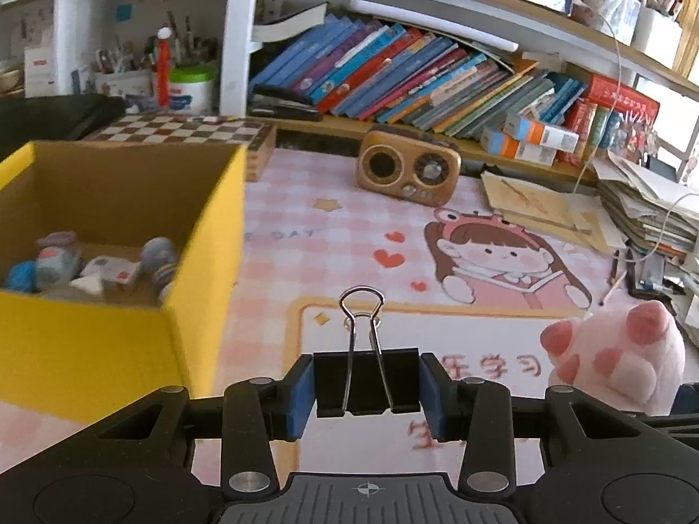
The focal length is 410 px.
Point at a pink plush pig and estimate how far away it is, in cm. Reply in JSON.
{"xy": [624, 356], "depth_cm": 16.6}
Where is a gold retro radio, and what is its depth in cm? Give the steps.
Position in the image: (397, 163)
Opposite edges: (359, 153), (457, 178)
Size in pixels = √((457 - 359)² + (178 - 153)²) = 101 px
Actual size ≈ 13.6 cm
Depth = focal length · actual size / size in pixels = 410 · 13.6 / 101 = 55.2 cm
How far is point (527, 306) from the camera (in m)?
0.42
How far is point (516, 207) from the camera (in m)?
0.60
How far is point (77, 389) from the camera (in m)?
0.19
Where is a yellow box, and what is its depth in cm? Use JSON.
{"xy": [65, 359], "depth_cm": 17.1}
